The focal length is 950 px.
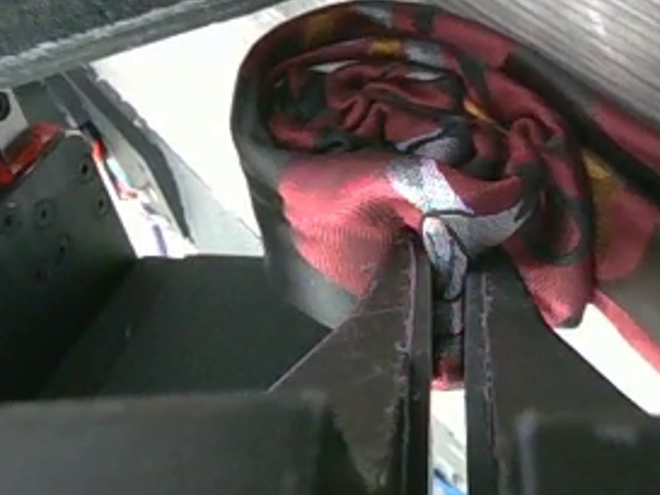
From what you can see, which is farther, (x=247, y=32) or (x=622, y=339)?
(x=247, y=32)

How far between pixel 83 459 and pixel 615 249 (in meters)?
0.112

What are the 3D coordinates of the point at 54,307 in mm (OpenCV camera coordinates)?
(-57, 12, 212)

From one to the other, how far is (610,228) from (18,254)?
121 millimetres

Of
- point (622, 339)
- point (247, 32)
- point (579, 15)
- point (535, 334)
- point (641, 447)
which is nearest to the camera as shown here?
point (641, 447)

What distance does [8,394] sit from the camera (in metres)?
0.202

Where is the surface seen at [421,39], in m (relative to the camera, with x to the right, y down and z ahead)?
(0.014, -0.033, 0.146)

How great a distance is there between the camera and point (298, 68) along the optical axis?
0.156 m

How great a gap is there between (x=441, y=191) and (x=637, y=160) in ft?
0.092

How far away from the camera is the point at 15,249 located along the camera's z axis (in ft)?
0.655

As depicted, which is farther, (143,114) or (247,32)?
(143,114)

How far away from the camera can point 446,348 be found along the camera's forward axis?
0.432 ft

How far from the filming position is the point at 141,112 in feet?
1.421

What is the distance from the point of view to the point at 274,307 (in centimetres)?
20.8

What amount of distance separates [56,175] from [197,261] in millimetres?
38

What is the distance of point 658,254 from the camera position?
12.8 centimetres

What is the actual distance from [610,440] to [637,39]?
0.090 m

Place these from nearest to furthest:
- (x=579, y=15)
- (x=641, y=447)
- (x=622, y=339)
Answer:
(x=641, y=447)
(x=579, y=15)
(x=622, y=339)

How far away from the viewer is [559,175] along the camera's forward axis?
0.131m

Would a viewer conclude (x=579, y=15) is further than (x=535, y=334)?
Yes

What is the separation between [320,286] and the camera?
0.507 ft

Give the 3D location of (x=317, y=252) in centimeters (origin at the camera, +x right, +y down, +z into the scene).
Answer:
(-0.1, 0.1, 14.8)

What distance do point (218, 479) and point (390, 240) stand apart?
0.328ft
